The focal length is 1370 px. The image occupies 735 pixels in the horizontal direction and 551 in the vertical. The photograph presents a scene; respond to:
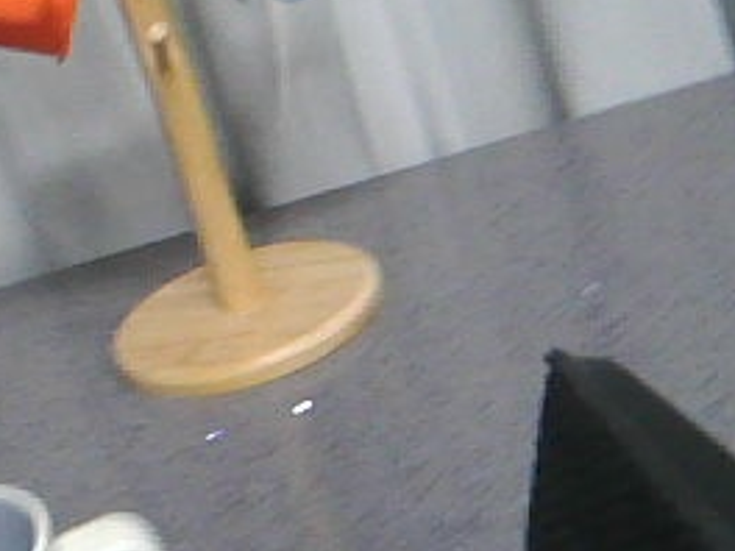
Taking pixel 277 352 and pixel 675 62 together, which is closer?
pixel 277 352

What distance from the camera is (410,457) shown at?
530 mm

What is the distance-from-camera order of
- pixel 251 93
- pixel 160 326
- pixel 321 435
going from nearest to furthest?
pixel 321 435, pixel 160 326, pixel 251 93

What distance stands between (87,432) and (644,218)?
27.6 centimetres

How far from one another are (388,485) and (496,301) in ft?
0.448

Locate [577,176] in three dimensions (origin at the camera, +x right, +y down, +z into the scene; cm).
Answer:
(10.8, -5.2, 72.9)

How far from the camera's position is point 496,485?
501 millimetres

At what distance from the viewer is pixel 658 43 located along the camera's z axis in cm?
79.0

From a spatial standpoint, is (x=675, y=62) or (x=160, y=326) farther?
(x=675, y=62)

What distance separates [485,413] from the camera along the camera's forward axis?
0.545 meters

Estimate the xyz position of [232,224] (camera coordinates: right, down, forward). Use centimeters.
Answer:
(-6.5, -2.4, 66.3)

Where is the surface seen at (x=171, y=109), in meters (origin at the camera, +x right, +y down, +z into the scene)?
(-0.091, -0.076, 0.629)

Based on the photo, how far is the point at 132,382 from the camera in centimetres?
65.1

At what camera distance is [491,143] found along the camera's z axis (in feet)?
2.657

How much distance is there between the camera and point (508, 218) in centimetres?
70.7

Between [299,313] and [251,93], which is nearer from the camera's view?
[299,313]

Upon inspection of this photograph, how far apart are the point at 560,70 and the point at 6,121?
0.326 meters

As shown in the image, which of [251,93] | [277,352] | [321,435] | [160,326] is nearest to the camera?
[321,435]

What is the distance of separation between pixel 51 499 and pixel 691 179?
34.0 centimetres

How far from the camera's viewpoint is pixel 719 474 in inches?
3.88

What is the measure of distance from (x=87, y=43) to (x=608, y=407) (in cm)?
71.1

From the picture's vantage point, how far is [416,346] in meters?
0.610

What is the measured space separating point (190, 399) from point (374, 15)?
267 mm
